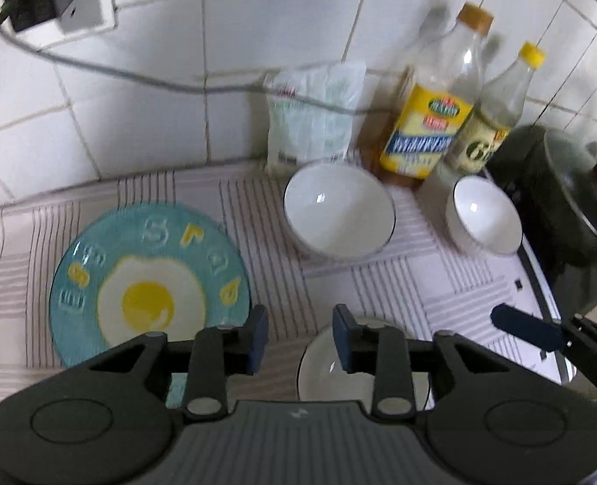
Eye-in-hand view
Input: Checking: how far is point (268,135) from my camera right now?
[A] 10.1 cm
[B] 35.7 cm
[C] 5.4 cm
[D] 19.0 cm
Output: B
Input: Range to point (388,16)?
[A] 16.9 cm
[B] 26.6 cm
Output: B
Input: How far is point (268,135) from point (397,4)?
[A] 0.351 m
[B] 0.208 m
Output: B
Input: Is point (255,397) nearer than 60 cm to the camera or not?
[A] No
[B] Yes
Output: B
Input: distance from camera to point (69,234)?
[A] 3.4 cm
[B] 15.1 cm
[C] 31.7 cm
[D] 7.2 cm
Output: C
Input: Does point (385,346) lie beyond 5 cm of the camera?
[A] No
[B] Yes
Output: B
